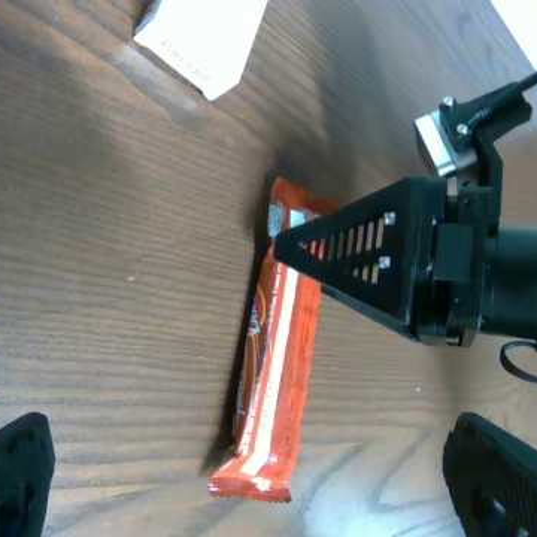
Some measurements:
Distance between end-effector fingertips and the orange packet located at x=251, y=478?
17.6 centimetres
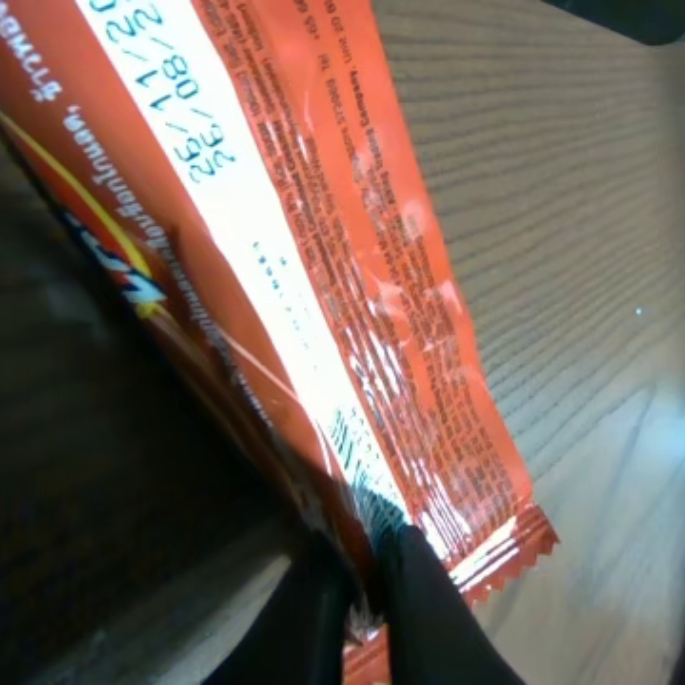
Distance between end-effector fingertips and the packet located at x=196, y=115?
6.7 centimetres
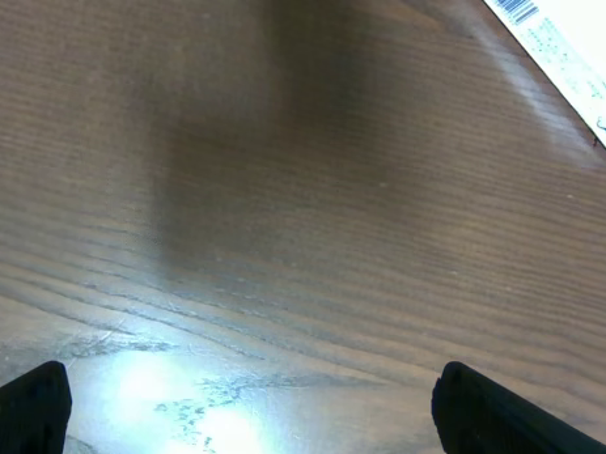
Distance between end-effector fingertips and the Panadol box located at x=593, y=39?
25.8 centimetres
